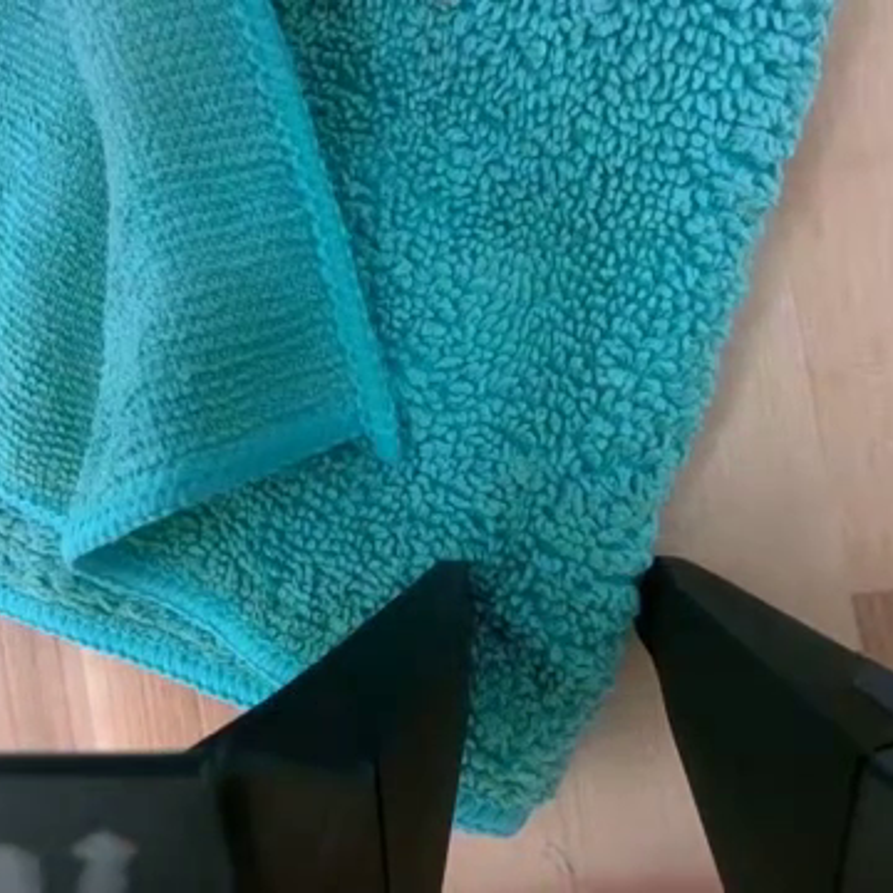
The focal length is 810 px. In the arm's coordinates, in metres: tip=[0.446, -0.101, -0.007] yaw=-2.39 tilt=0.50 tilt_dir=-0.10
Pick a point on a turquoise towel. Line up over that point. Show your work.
Turquoise towel: at (291, 261)
Where the gripper would land: (557, 595)
Error right in the picture ≈ -0.033 m
Error up in the picture ≈ 0.046 m
Picture right, in the arm's axes = (cos(yaw), sin(yaw)) = (cos(-2.39), sin(-2.39)) = (-0.731, -0.683)
Picture up, in the arm's axes = (-sin(yaw), cos(yaw)) = (0.683, -0.731)
Move = error right × picture right + error up × picture up = -0.033 × (-0.731, -0.683) + 0.046 × (0.683, -0.731) = (0.056, -0.011) m
Goal = tip + move = (0.446, -0.101) + (0.056, -0.011) = (0.502, -0.112) m
Length of the move = √(0.056² + (-0.011)²) = 0.057 m
Lined up before the move (within 0.02 m)? 0.057 ≥ 0.02, so no
